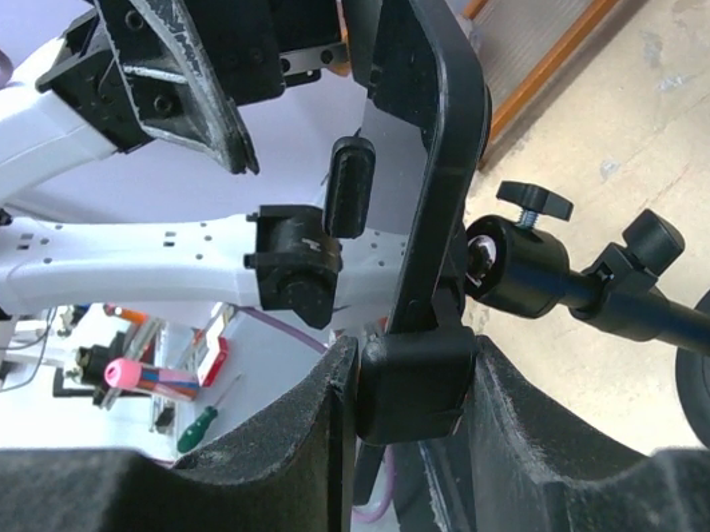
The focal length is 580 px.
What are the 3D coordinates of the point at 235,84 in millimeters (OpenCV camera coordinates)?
(-48, -75, 250)

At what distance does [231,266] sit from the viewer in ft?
1.533

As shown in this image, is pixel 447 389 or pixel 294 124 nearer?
pixel 447 389

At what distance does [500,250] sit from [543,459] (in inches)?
4.08

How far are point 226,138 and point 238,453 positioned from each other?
0.401 ft

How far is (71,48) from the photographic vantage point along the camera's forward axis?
0.340 meters

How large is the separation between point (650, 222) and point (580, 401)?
8.17 inches

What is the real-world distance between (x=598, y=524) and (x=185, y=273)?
457 millimetres

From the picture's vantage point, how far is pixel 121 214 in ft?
2.578

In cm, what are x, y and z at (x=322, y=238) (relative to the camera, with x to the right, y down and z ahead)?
(-2.5, -2.2, 48.5)

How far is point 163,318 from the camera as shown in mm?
1410

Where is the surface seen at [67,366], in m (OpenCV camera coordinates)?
(-0.756, 0.270, 1.619)

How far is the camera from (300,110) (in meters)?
0.732

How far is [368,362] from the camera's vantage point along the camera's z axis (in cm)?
12.1

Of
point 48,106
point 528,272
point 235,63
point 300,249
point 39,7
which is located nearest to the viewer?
point 528,272

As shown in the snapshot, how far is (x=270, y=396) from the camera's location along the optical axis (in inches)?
28.99

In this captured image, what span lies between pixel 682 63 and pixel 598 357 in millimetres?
206

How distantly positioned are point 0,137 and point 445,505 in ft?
1.220

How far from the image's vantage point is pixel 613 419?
12.98 inches

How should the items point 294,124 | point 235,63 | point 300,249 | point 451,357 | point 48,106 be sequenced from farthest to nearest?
point 294,124 > point 300,249 > point 48,106 > point 235,63 > point 451,357

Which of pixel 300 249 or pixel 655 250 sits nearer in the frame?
pixel 655 250

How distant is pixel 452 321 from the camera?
126 millimetres

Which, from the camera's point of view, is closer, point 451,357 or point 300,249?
point 451,357
